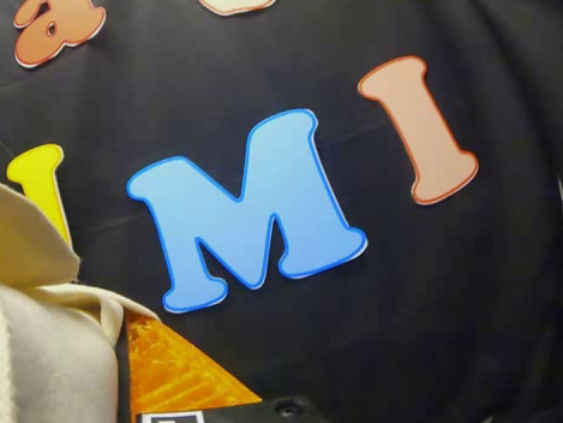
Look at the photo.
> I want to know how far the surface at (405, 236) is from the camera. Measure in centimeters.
The surface at (405, 236) sits about 64.2 cm away.
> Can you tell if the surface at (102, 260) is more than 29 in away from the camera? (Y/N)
N
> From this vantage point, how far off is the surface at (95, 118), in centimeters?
It's 59.5 cm away.
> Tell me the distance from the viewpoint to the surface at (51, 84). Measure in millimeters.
That's 589 mm.
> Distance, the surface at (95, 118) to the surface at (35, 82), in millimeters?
Just about 170 mm.
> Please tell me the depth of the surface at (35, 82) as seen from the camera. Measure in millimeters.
Its depth is about 585 mm.
